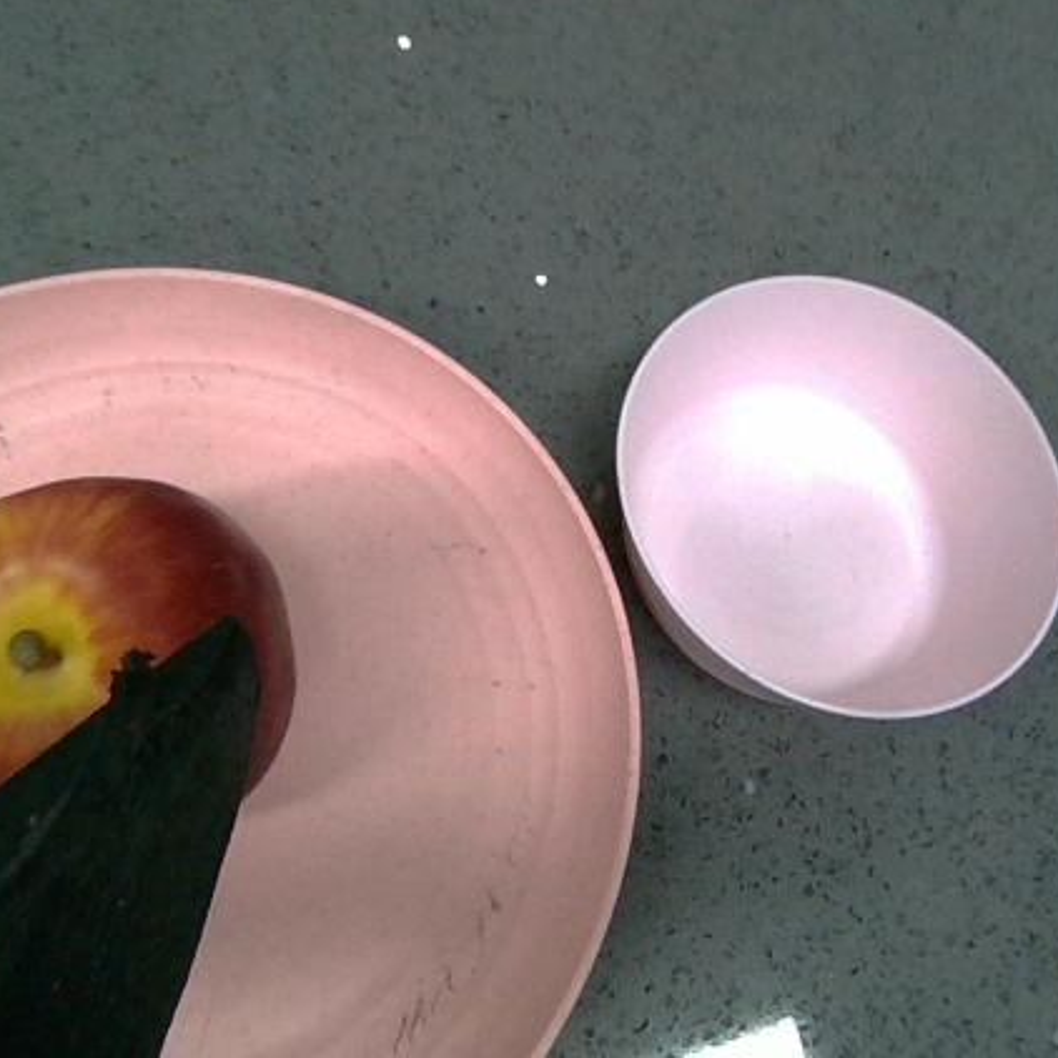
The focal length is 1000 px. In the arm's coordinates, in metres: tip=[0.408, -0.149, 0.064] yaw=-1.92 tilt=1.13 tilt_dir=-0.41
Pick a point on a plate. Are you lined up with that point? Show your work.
Plate: pixel (429, 851)
Going straight down, the gripper lands at: (516, 927)
Gap right in the image ~ -0.021 m
Gap up in the image ~ 0.017 m
Image right, in the arm's axes = (cos(yaw), sin(yaw)) = (cos(-1.92), sin(-1.92)) = (-0.342, -0.940)
Image up, in the arm's axes = (-sin(yaw), cos(yaw)) = (0.940, -0.342)
Move = gap right * image right + gap up * image up = -0.021 * (-0.342, -0.940) + 0.017 * (0.940, -0.342) = (0.023, 0.014) m
Goal = tip + move = (0.408, -0.149) + (0.023, 0.014) = (0.431, -0.135) m
Distance to move = sqrt(0.023**2 + 0.014**2) = 0.027 m
Lined up (within 0.02 m)? 0.027 >= 0.02, so no
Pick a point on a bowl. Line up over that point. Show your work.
Bowl: pixel (841, 480)
Going straight down, the gripper lands at: (516, 927)
Gap right in the image ~ 0.092 m
Gap up in the image ~ 0.125 m
Image right, in the arm's axes = (cos(yaw), sin(yaw)) = (cos(-1.92), sin(-1.92)) = (-0.342, -0.940)
Image up, in the arm's axes = (-sin(yaw), cos(yaw)) = (0.940, -0.342)
Move = gap right * image right + gap up * image up = 0.092 * (-0.342, -0.940) + 0.125 * (0.940, -0.342) = (0.086, -0.129) m
Goal = tip + move = (0.408, -0.149) + (0.086, -0.129) = (0.494, -0.278) m
Distance to move = sqrt(0.086**2 + (-0.129)**2) = 0.155 m
Already lined up (within 0.02 m)? 0.155 >= 0.02, so no
